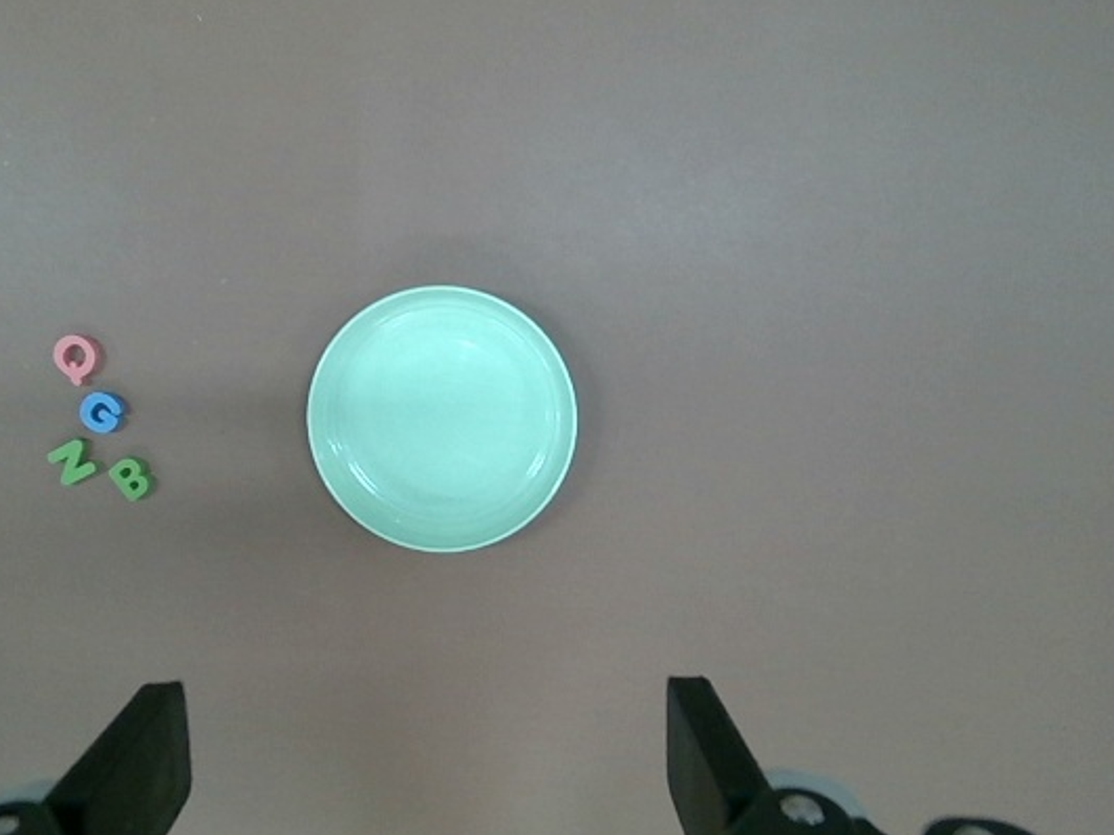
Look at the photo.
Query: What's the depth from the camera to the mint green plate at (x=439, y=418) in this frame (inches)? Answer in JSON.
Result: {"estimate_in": 24.3}
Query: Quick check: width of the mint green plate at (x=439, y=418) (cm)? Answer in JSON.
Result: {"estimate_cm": 19.9}
